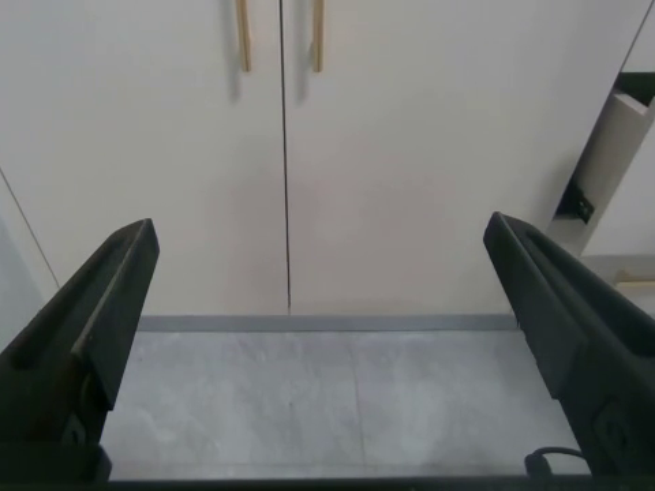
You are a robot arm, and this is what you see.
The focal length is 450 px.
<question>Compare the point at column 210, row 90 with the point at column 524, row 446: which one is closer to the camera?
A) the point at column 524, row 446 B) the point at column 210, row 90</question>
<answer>B) the point at column 210, row 90</answer>
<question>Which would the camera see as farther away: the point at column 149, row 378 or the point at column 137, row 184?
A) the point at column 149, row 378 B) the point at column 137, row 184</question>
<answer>A) the point at column 149, row 378</answer>
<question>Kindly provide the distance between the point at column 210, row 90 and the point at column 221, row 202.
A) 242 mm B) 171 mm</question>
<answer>B) 171 mm</answer>
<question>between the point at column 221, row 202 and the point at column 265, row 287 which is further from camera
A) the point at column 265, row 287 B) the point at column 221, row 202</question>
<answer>A) the point at column 265, row 287</answer>
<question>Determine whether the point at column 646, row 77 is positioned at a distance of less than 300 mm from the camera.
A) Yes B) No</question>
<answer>B) No</answer>
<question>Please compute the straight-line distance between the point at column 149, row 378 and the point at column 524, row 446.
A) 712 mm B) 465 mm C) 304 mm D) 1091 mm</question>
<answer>A) 712 mm</answer>
